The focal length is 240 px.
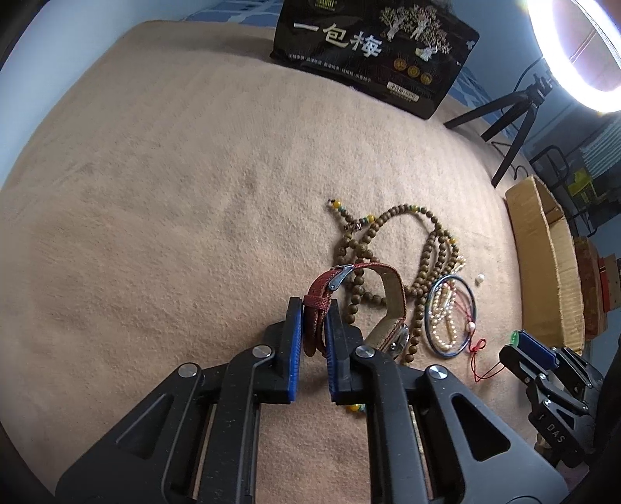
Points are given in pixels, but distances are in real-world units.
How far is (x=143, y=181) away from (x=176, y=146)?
0.131ft

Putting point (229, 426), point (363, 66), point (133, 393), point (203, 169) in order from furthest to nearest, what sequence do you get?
point (363, 66)
point (203, 169)
point (133, 393)
point (229, 426)

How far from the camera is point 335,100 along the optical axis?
0.765ft

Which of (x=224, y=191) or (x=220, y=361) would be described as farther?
(x=224, y=191)

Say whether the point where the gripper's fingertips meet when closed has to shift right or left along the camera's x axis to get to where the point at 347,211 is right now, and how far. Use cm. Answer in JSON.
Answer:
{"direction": "right", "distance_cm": 2.7}

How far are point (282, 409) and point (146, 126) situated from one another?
0.804ft

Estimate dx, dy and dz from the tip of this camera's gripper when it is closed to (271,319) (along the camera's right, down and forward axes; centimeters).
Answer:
(-2.4, 1.0, 0.6)

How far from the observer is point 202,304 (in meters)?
0.128

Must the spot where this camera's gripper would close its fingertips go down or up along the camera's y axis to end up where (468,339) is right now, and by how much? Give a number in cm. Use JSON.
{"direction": "down", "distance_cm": 4.9}

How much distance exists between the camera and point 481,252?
0.695 ft

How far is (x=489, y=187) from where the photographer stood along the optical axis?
0.272m

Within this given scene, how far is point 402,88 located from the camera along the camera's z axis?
0.809ft

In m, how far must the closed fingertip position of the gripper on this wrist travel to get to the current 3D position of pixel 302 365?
0.039

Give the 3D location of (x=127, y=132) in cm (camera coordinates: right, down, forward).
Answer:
(-16.5, -10.2, 15.0)

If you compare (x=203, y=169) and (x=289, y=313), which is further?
(x=203, y=169)

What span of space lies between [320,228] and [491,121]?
639mm

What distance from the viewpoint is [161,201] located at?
0.142 meters

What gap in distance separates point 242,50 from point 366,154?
0.754 feet

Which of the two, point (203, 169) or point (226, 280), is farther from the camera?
point (203, 169)

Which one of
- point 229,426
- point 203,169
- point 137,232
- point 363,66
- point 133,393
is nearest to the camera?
point 229,426

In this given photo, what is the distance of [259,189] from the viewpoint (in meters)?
0.166

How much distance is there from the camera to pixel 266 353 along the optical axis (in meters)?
0.078

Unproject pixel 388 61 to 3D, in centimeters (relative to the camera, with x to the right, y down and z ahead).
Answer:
(9.6, -22.8, 22.2)

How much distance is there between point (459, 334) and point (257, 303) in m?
0.170

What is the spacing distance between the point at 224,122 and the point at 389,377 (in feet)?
0.702

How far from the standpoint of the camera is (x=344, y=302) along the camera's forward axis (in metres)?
0.153

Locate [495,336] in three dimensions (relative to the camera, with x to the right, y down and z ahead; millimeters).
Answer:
(189, 95, 179)
